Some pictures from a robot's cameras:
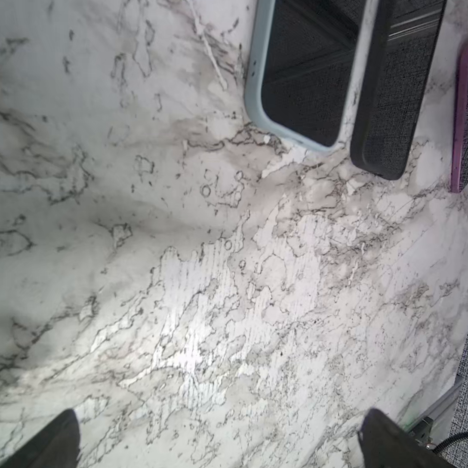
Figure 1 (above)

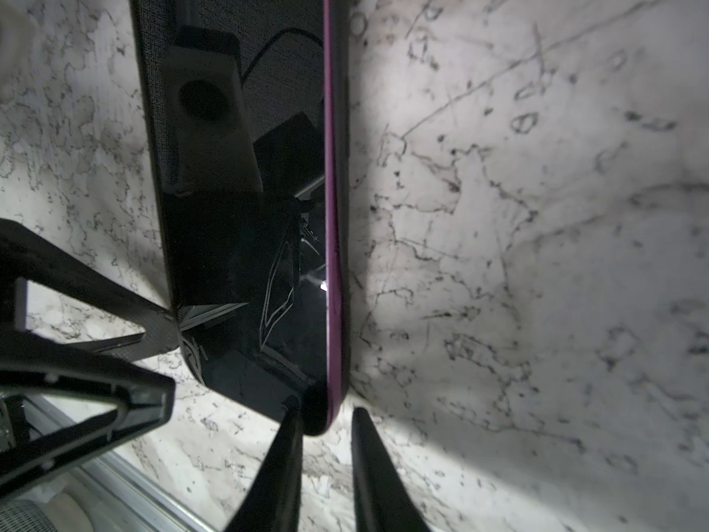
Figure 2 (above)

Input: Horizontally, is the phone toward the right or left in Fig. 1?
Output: Right
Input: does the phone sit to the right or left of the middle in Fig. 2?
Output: Left
